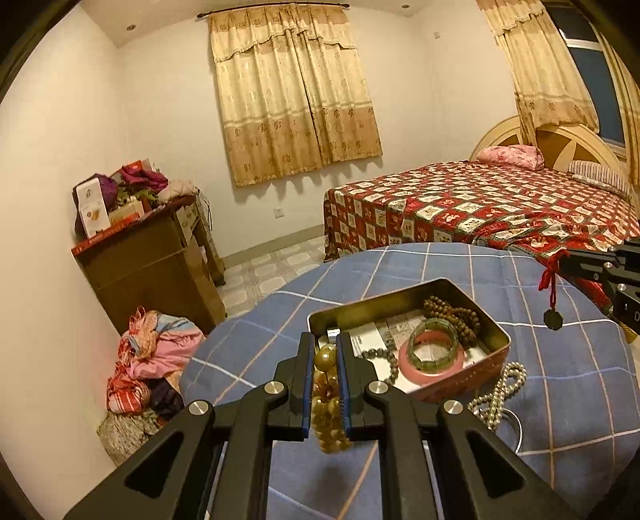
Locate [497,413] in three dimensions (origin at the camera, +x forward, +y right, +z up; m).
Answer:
(0.160, 0.164, -0.129)

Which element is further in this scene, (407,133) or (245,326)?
(407,133)

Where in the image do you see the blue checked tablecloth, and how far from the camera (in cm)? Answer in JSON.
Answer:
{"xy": [256, 332], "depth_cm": 35.9}

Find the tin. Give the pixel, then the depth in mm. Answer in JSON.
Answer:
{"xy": [359, 305], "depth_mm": 319}

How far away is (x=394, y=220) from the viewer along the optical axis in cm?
93.7

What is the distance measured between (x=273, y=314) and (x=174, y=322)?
0.913 m

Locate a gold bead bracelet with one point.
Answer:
(327, 404)

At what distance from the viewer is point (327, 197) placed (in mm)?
1546

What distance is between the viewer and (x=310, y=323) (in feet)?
1.009

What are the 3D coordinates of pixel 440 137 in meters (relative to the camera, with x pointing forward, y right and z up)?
(2.536, 1.512, 1.766)

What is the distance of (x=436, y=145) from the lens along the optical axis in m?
2.598

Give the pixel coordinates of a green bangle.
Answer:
[435, 344]

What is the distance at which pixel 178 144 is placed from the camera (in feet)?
5.544

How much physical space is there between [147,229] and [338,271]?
0.941 metres

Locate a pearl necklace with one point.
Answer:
[500, 394]

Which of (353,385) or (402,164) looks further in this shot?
(402,164)

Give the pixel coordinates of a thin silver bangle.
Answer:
[517,427]

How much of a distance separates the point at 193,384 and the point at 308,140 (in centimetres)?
226.5

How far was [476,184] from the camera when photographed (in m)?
1.021

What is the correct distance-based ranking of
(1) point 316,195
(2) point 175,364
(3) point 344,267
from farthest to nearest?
(1) point 316,195 > (2) point 175,364 > (3) point 344,267

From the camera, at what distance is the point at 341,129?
2.098m

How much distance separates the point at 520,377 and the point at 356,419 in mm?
248

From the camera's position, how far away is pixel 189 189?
1.381 metres
